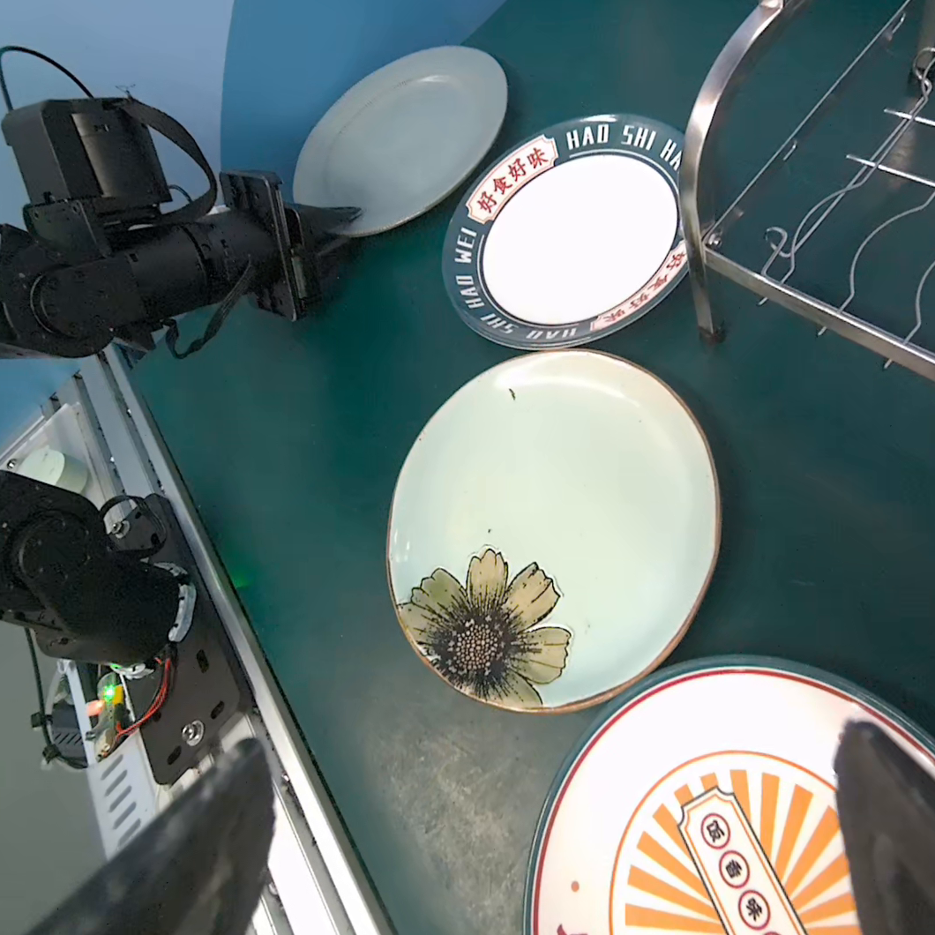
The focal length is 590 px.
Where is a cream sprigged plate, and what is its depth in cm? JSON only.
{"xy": [554, 533], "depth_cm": 35.5}
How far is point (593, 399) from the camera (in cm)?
37.4
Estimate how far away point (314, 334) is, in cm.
51.1
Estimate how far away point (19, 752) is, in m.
0.426
